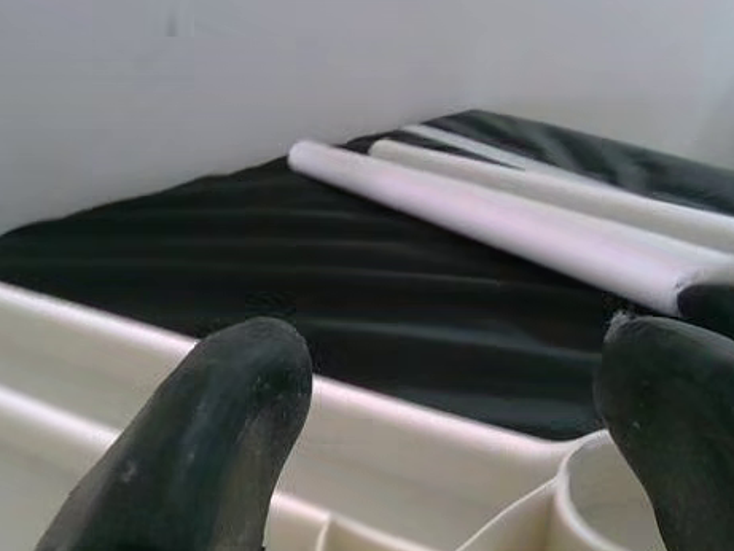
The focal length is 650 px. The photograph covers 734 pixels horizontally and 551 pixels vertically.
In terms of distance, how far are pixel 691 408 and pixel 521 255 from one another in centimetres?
33.8

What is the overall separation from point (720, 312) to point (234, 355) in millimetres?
235

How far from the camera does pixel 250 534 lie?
0.071 m

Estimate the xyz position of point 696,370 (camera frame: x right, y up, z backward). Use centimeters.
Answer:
(3.8, -1.1, -7.2)

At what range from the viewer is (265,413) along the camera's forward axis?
0.251 feet

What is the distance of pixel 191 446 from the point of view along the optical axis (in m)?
0.062

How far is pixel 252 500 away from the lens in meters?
0.071

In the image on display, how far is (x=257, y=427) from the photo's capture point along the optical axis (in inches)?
2.87

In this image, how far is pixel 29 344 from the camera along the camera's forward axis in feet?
1.064

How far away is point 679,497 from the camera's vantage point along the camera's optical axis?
2.92 inches

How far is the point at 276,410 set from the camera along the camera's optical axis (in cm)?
8.1

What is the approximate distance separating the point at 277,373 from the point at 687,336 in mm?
52

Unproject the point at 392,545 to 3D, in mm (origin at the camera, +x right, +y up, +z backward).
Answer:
(8, -81, -190)

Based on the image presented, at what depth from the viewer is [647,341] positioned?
0.278 feet

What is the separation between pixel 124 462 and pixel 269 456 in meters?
0.021

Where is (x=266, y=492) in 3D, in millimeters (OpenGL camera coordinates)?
(-12, -27, -78)
